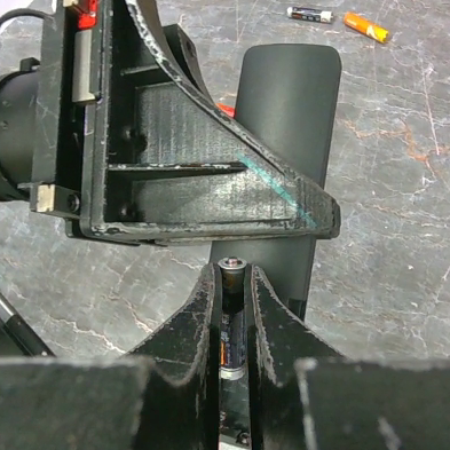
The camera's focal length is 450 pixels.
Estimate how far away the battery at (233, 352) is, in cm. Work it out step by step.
True span ≈ 2.1 cm
Endpoints: (233, 314), (233, 379)
Span in pixels = 379 - 314 = 65 px
Distance from the camera = focal length · true span / span in pixels = 450 · 2.1 / 65 = 14.5 cm
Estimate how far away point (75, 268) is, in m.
0.378
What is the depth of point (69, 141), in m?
0.164
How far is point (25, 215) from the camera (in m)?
0.412
